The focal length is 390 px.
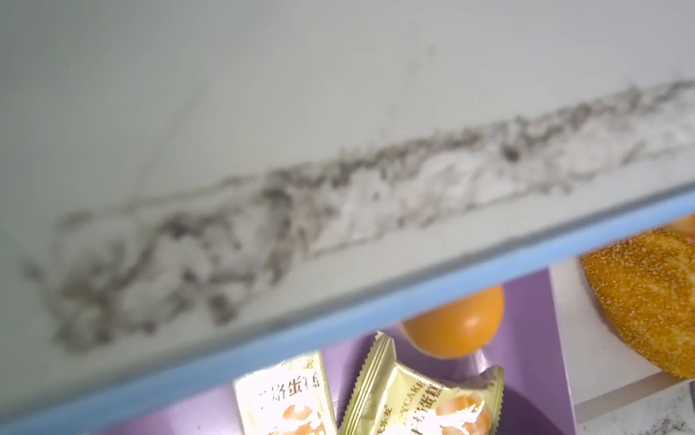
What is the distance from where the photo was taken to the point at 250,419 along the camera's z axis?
153 mm

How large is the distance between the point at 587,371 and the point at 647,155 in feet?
1.105

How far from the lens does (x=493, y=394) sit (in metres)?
0.184

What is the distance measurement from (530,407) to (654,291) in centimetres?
17.9

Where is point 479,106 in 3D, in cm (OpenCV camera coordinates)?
(1.7, -1.3, 5.3)

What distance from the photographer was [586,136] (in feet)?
0.192

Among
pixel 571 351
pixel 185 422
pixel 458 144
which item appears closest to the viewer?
pixel 458 144

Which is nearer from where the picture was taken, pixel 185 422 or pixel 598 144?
pixel 598 144

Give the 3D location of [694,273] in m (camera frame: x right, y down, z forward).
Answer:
(0.260, 0.041, 0.307)

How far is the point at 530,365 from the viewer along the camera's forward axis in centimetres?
19.9

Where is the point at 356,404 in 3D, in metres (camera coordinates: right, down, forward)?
(0.004, 0.080, 0.171)

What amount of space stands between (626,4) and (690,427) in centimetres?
46.2

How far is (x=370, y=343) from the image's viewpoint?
0.194 m

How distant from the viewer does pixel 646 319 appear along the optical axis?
314mm

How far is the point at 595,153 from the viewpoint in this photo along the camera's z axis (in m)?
0.059

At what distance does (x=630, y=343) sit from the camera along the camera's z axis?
33.4 cm

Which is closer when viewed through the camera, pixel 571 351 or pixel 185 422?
pixel 185 422

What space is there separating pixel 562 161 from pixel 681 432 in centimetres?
45.5

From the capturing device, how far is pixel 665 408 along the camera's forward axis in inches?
14.12

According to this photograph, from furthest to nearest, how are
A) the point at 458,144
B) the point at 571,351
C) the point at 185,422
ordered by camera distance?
the point at 571,351 > the point at 185,422 > the point at 458,144

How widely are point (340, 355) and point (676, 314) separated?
0.277m

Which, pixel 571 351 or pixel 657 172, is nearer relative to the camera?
pixel 657 172
